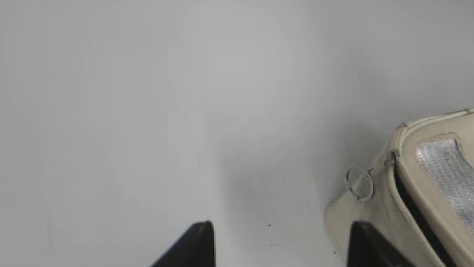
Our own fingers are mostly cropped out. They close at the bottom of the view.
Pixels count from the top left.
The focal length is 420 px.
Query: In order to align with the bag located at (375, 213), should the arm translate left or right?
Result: Pretty sure it's right.
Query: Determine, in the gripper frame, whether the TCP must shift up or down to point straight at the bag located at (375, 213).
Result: It's down in the gripper's frame.
